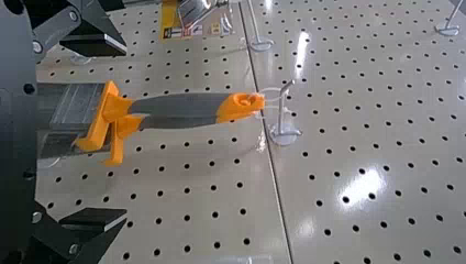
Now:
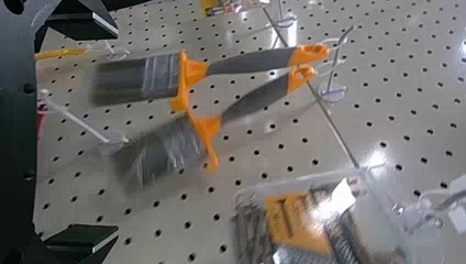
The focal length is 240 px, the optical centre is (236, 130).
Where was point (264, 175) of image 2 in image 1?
[187, 217]
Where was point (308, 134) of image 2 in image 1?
[245, 180]
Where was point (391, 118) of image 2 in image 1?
[337, 174]
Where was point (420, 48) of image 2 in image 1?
[391, 98]
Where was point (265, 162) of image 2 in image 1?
[192, 202]
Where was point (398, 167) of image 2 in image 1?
[326, 232]
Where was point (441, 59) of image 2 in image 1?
[408, 115]
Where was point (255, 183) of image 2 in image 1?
[175, 224]
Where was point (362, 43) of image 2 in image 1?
[332, 82]
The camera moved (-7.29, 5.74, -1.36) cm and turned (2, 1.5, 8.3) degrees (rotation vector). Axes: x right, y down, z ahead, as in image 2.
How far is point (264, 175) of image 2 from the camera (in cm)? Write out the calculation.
Match in image 1: (187, 217)
Lens distortion: small
With the camera's turn undone = (187, 217) rotated by (-2, -1.5, -8.3) degrees = (194, 234)
Parallax in x = 194 - 264 = -70 px
Pixels from centre = 194 - 236 = -42 px
Depth = (focal length * move right - pixels from centre * move ahead) / parallax = (240 * (-7.29) - (-42) * (-1.36)) / (-70) = (-1749.6 - 57.12) / (-70) = -1806.72 / (-70) = 25.8 cm
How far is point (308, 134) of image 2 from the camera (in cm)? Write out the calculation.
Match in image 1: (245, 180)
Lens distortion: small
With the camera's turn undone = (245, 180) rotated by (-2, -1.5, -8.3) degrees = (247, 187)
Parallax in x = 247 - 308 = -61 px
Pixels from centre = 247 - 236 = 11 px
Depth = (focal length * move right - pixels from centre * move ahead) / parallax = (240 * (-7.29) - 11 * (-1.36)) / (-61) = (-1749.6 - (-14.96)) / (-61) = -1734.64 / (-61) = 28.4 cm
